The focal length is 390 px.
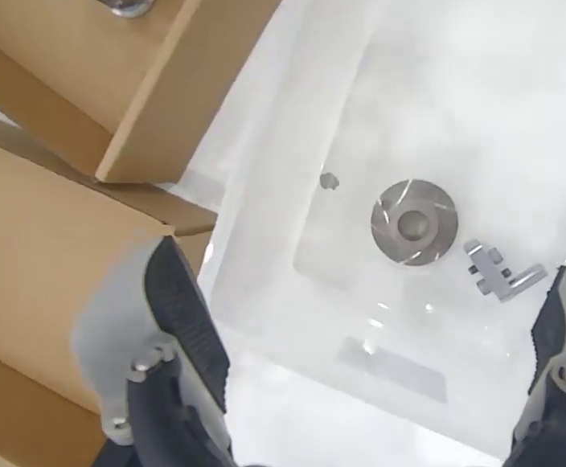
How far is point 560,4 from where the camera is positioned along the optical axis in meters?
0.202

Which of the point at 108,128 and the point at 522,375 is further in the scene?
the point at 108,128

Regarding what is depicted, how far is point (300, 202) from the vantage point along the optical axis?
0.266 meters

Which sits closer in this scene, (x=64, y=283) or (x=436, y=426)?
(x=436, y=426)

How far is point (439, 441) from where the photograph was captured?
0.839 feet

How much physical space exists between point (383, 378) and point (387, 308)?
53mm

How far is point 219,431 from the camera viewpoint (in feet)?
0.286

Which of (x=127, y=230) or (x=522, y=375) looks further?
(x=127, y=230)

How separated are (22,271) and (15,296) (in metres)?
0.024

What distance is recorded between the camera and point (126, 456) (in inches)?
3.31

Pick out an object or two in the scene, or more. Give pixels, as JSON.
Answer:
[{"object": "clear tray", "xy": [520, 67]}]

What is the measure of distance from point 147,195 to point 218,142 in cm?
6.1

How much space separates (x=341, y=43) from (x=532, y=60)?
0.383ft

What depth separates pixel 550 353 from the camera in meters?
0.088

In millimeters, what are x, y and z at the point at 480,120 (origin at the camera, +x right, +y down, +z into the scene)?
(121, -70, 224)

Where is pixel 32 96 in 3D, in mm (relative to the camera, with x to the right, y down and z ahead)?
(-165, -91, 276)

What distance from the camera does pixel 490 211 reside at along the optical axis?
0.748 feet

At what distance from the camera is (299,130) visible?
25.6 centimetres
